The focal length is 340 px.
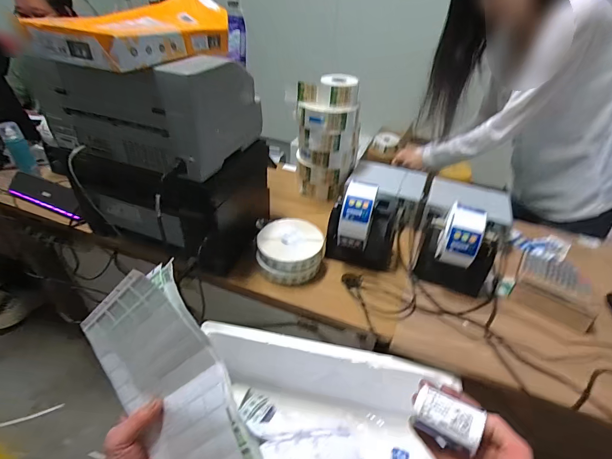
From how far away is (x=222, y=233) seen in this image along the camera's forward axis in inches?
28.48

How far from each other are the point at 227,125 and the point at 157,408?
517 mm

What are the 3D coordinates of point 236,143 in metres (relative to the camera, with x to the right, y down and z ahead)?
(-0.150, -0.183, 0.720)

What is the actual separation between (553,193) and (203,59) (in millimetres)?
1013

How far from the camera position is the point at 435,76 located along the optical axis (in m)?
1.055

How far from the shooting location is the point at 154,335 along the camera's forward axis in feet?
1.190

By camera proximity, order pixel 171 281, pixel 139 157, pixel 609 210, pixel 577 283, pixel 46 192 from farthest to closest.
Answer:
pixel 46 192 → pixel 609 210 → pixel 577 283 → pixel 139 157 → pixel 171 281

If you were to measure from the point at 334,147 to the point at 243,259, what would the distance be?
41.4 centimetres

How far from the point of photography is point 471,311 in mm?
740

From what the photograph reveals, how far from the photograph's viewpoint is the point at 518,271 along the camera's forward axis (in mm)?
825

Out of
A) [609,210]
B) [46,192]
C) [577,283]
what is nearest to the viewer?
[577,283]

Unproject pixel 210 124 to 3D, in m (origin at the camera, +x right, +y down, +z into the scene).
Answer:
(-0.178, -0.197, 0.632)

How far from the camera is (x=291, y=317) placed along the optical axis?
0.896 meters

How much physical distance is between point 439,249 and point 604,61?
0.607 meters

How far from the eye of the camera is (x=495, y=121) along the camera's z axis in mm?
934

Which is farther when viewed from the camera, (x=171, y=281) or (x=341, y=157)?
(x=341, y=157)

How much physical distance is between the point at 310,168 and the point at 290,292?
406mm

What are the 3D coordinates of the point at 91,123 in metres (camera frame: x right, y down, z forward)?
(-0.432, -0.214, 0.678)

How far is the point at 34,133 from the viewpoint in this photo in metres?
1.146

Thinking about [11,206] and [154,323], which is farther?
[11,206]

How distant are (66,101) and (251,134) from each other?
37.0 centimetres

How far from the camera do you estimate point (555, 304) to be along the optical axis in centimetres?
74.5
